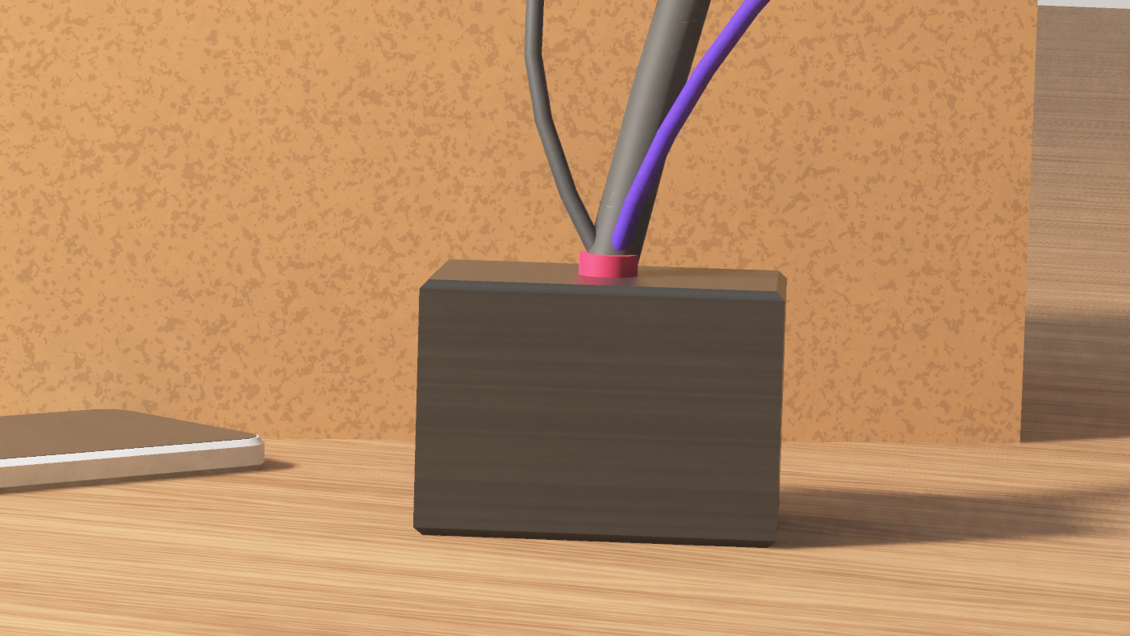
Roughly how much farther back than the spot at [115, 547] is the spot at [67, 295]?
17.8 centimeters
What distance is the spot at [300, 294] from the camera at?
115.1 centimeters
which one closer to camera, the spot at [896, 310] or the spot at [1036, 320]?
The spot at [896, 310]
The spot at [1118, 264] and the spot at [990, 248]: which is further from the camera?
The spot at [1118, 264]
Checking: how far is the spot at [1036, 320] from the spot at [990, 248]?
35.6 centimeters
